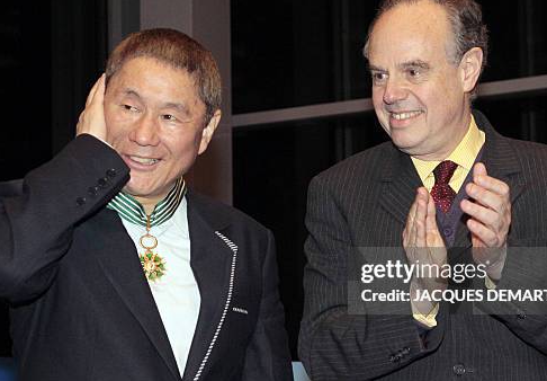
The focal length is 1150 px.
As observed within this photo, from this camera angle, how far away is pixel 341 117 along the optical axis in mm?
6184

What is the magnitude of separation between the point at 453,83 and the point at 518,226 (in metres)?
0.39

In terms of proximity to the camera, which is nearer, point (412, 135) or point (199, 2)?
point (412, 135)

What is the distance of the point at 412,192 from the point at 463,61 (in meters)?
0.36

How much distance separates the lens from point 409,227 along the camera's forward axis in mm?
2498

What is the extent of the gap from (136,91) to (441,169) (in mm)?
758

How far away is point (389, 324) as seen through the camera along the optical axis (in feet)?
8.33

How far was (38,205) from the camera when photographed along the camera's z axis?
8.03ft

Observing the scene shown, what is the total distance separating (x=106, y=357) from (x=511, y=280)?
909mm

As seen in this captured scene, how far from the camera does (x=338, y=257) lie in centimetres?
276

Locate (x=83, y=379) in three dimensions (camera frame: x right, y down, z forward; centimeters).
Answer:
(-42, 41, 252)

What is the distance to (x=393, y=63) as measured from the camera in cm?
276

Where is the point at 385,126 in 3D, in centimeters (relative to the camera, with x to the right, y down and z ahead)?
(27, -15, 280)

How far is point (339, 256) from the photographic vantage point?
2.76 metres

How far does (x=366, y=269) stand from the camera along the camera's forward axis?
106 inches

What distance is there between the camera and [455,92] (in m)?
2.80

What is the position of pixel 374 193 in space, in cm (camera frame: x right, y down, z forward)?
(25, 1, 281)

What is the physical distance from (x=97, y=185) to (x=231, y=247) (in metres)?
0.47

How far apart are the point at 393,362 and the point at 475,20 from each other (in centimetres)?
92

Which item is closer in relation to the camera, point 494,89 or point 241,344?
point 241,344

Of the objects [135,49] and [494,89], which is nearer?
[135,49]
